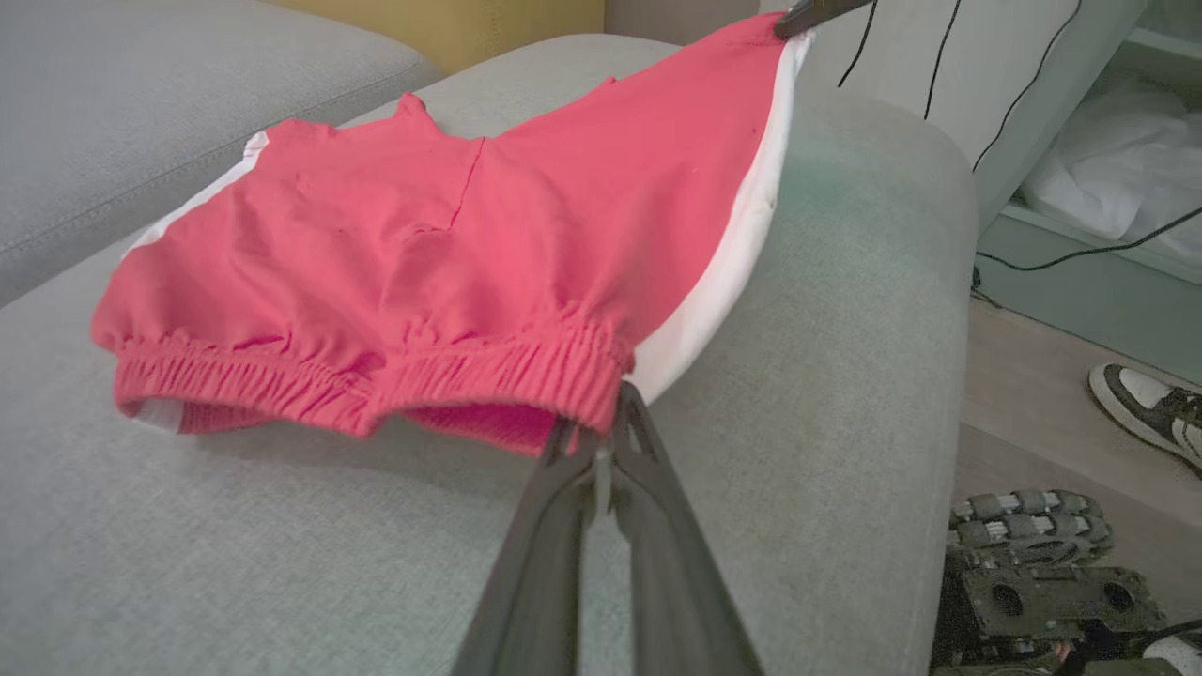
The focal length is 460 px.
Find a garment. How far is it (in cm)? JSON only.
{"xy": [410, 270], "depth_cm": 19.1}
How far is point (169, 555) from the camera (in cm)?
14.7
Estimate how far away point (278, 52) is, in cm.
49.5
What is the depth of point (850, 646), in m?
0.16
